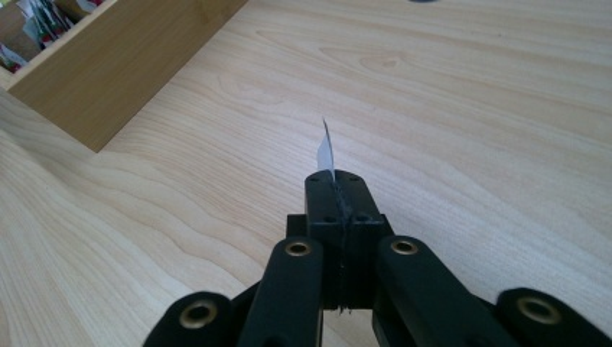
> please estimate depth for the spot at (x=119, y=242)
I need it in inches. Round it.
8 in
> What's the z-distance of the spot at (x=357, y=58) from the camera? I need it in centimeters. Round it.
25 cm
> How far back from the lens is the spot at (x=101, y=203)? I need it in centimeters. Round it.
24 cm
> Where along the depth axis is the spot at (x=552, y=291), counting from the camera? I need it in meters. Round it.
0.14 m
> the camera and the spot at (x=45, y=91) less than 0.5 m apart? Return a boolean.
true
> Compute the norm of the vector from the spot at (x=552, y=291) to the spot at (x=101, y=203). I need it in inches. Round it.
11 in
